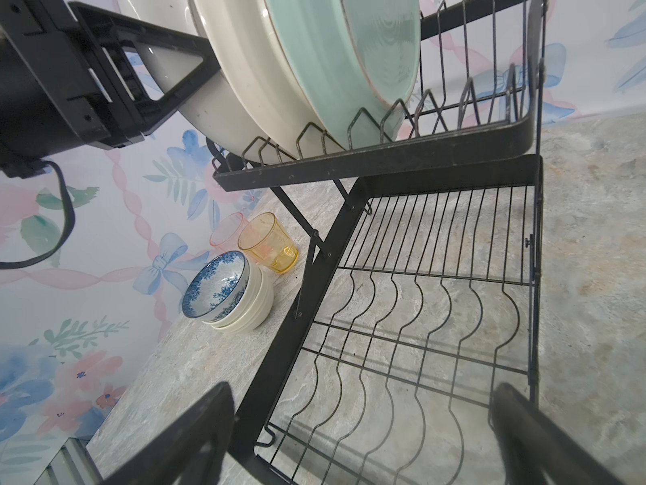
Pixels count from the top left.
Q1. Check whether the blue-patterned bowl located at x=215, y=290 sits less than 300mm away from the jaw tips.
A1. nope

